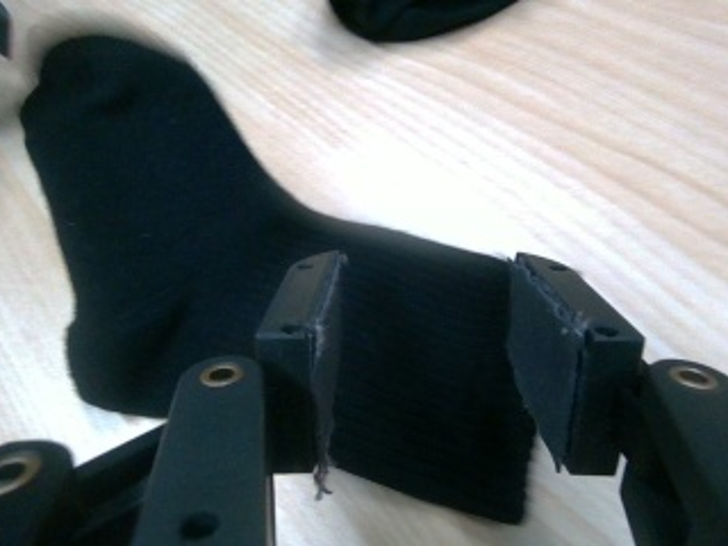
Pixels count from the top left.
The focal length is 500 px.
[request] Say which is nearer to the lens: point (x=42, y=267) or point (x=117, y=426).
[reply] Point (x=117, y=426).
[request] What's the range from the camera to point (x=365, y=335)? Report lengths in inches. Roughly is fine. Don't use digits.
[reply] Six inches.
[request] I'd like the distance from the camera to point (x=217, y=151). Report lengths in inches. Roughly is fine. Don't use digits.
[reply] Eight inches.
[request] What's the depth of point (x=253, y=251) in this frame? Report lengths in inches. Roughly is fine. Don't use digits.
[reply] Seven inches.
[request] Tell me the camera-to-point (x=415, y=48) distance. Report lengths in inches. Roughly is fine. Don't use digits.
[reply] Nine inches.
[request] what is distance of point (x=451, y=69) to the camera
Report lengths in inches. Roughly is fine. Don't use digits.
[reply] Eight inches.
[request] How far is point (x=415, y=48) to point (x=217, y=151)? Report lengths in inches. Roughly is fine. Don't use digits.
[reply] Four inches.
